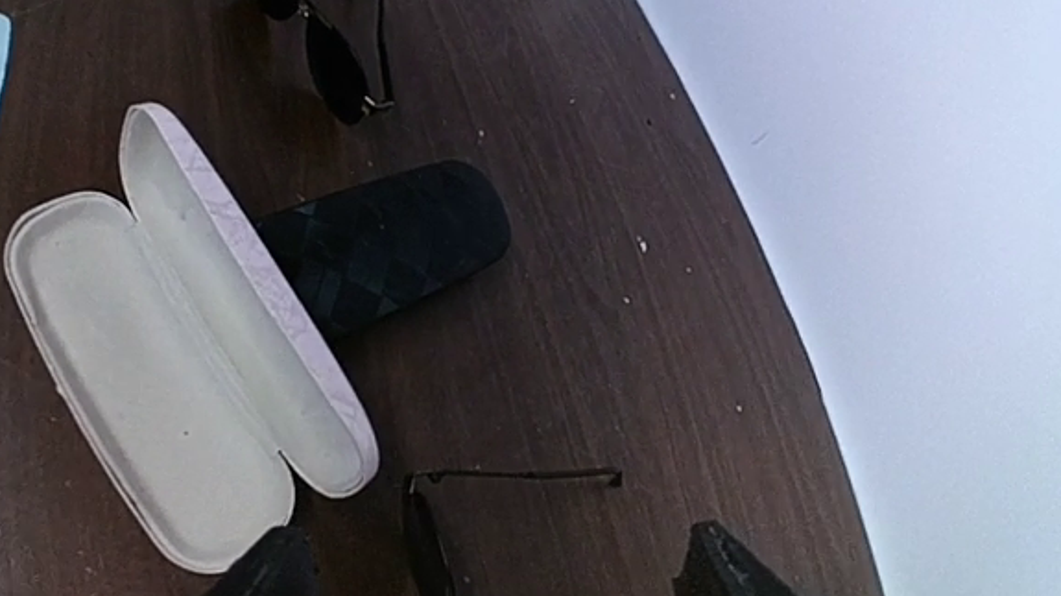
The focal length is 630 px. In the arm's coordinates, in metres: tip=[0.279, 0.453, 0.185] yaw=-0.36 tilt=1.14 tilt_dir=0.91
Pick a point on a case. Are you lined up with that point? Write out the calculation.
Case: at (202, 384)
Going straight down, the gripper lands at: (265, 584)
Offset right in the picture: about -0.038 m
Offset up in the picture: about 0.075 m
Picture right, in the arm's axes = (cos(yaw), sin(yaw)) = (cos(-0.36), sin(-0.36)) = (0.936, -0.352)
Picture up, in the arm's axes = (-sin(yaw), cos(yaw)) = (0.352, 0.936)
Move = offset right * picture right + offset up * picture up = -0.038 * (0.936, -0.352) + 0.075 * (0.352, 0.936) = (-0.009, 0.084) m
Target = tip + move = (0.279, 0.453) + (-0.009, 0.084) = (0.270, 0.537) m
Length of the move = sqrt((-0.009)^2 + 0.084^2) = 0.084 m
Lined up (within 0.02 m)? 0.084 >= 0.02, so no
